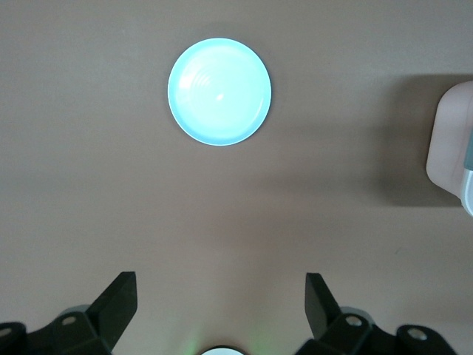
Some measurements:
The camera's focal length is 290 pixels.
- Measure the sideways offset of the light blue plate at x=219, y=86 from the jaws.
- Best guess: 0.026 metres left.
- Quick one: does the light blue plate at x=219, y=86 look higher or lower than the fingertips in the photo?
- In the photo, the light blue plate at x=219, y=86 appears higher than the fingertips.
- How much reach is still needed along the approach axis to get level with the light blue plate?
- The light blue plate is 0.375 metres ahead.
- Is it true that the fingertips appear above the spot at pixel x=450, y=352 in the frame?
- Yes.
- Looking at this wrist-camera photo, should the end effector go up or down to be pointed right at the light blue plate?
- Up, in the camera frame.
